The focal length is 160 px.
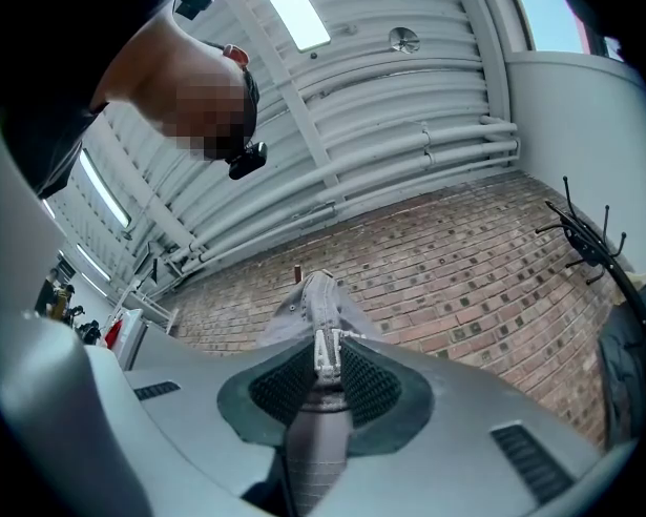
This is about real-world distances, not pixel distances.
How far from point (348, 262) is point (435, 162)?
1.024 m

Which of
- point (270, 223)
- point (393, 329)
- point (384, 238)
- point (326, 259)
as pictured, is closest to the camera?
point (393, 329)

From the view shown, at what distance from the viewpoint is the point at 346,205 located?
48.16 inches

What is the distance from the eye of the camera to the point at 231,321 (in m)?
1.042

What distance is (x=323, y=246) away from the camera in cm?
120.1

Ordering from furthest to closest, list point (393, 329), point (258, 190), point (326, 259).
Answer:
point (258, 190) > point (326, 259) > point (393, 329)

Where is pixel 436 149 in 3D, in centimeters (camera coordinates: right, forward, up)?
(91.8, 95.7, 88.1)

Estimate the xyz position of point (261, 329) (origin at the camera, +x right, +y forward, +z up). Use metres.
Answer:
(-0.379, 0.884, -0.434)

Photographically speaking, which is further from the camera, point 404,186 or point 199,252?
point 199,252

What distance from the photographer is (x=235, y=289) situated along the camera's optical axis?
1.304 m

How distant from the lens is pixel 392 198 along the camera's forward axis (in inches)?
47.55

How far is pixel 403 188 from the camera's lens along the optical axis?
1117mm

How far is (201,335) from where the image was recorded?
107.0cm

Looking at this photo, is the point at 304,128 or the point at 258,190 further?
the point at 258,190

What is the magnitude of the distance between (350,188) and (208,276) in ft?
6.491

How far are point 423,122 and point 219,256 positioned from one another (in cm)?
239.6

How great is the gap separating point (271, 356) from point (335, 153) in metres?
1.560

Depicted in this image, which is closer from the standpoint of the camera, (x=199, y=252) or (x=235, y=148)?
(x=235, y=148)

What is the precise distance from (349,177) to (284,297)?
1130mm

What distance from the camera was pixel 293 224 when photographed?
1305 mm

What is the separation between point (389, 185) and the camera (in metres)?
1.152

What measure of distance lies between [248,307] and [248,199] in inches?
43.93

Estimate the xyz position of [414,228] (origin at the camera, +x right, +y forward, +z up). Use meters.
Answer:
(0.595, 0.933, 0.194)
